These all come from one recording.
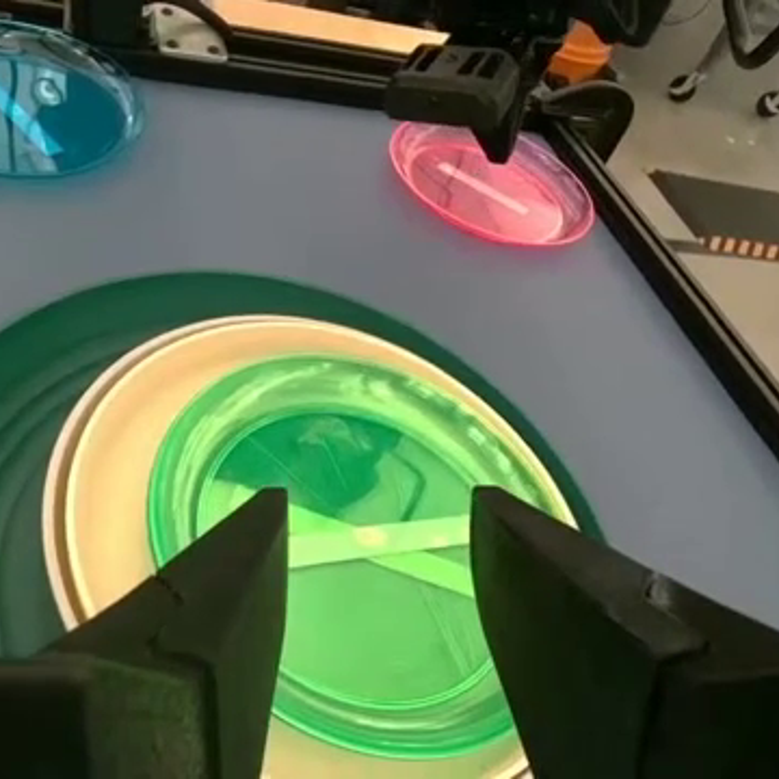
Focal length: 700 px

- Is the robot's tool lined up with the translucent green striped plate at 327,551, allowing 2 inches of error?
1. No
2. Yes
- 1
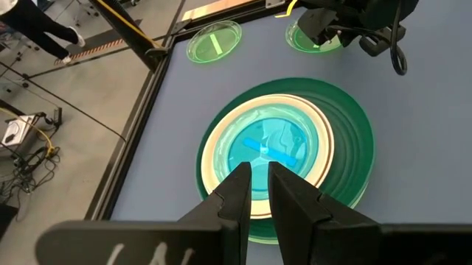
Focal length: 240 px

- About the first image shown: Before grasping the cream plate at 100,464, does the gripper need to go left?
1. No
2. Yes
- 2
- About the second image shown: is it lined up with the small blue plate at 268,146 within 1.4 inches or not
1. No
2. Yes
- 1
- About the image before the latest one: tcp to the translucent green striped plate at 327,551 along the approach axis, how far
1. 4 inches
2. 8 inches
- 1
